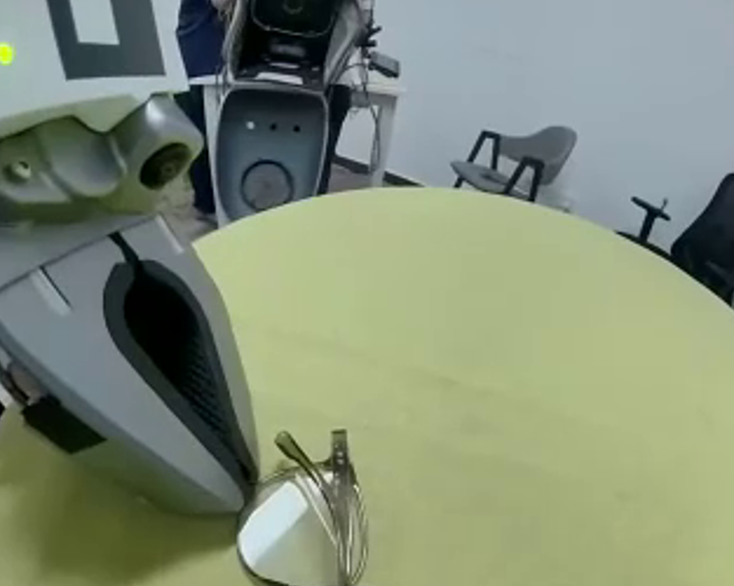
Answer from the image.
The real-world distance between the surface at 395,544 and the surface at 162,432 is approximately 3.9 in.
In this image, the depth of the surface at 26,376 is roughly 2.4 in.
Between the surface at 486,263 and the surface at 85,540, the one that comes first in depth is the surface at 85,540.
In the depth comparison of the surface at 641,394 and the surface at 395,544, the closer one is the surface at 395,544.
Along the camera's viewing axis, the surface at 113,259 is 3.6 in out.
